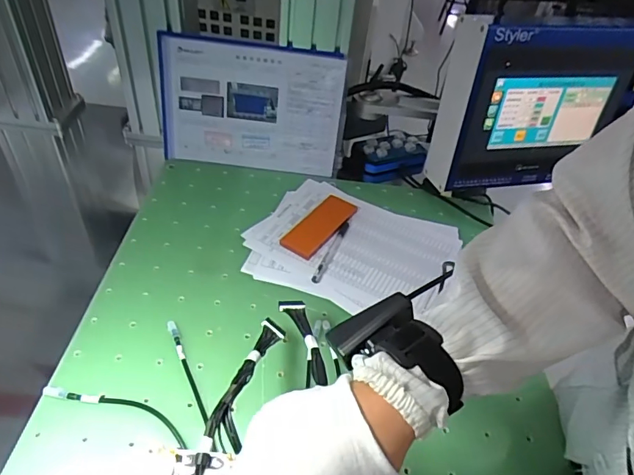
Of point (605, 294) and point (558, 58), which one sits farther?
point (558, 58)

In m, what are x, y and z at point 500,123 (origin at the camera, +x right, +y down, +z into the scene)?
(0.291, -0.181, 0.730)

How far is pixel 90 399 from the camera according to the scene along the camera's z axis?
51.7 cm

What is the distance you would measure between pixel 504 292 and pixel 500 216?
60.1 centimetres

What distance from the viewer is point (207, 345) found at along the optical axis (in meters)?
0.588

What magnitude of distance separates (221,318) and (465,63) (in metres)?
0.551

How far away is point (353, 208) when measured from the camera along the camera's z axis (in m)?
0.797

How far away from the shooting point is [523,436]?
1.819ft

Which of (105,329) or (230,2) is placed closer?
(105,329)

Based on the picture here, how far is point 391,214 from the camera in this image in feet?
2.654

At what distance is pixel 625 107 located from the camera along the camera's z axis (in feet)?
2.517

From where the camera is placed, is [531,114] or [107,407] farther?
[531,114]

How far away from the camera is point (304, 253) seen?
708mm

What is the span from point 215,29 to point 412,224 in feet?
2.063

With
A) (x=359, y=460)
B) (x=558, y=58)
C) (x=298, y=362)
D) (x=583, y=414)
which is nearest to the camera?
(x=359, y=460)

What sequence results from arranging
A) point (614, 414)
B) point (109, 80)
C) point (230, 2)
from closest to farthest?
point (614, 414)
point (230, 2)
point (109, 80)

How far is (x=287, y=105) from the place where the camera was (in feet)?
2.636

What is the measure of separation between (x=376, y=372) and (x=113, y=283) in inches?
18.02

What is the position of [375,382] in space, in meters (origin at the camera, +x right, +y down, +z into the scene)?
(0.038, 0.094, 0.299)

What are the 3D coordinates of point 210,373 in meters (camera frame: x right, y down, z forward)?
(-0.129, 0.166, 0.562)

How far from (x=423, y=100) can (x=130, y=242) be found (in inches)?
23.06

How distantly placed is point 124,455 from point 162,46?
610 mm

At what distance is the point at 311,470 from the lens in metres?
0.266
